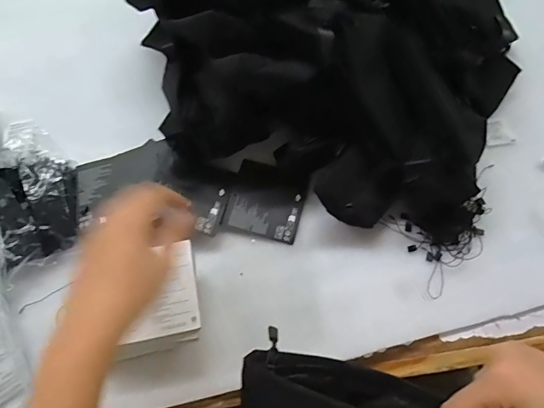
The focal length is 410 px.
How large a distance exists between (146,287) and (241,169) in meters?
0.256

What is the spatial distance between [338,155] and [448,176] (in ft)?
0.394

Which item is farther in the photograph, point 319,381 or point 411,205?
point 411,205

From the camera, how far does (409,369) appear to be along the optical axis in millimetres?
416

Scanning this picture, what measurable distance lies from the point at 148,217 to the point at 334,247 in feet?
0.764

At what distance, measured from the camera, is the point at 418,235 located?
0.472 meters

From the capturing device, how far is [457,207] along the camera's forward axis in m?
0.457

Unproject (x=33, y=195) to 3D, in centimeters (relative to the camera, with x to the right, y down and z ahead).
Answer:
(-26.4, -0.9, 44.5)

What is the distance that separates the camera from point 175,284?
39.9 cm

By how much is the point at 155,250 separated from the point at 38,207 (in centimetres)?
22.1

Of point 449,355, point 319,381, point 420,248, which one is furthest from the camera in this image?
point 420,248

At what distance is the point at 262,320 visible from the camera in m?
0.431

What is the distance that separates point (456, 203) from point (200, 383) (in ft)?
1.105

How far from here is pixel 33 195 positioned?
44.5cm

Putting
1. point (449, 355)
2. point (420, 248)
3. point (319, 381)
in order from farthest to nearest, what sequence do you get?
point (420, 248), point (449, 355), point (319, 381)

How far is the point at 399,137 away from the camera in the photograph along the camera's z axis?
0.442 metres

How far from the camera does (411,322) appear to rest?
17.23 inches

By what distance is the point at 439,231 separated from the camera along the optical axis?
462 millimetres

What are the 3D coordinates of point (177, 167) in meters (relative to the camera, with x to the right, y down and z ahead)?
(-0.114, -0.044, 0.488)

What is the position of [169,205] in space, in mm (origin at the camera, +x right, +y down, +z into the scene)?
(-87, 1, 344)

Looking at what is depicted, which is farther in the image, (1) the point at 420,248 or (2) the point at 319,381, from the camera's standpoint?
(1) the point at 420,248

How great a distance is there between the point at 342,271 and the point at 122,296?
259mm
